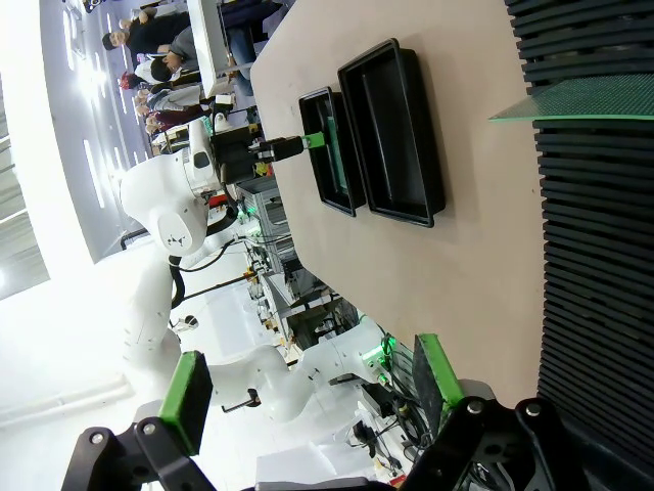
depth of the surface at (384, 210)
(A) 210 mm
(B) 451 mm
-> (B)
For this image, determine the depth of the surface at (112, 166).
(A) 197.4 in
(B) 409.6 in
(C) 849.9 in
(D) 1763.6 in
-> (A)
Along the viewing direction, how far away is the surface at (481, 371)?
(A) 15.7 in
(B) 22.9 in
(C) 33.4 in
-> (A)
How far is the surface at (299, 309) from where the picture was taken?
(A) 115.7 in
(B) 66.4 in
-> (A)
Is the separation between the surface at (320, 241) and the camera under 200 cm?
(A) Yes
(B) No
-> (A)
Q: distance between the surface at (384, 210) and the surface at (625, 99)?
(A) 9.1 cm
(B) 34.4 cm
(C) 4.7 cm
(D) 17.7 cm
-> (B)
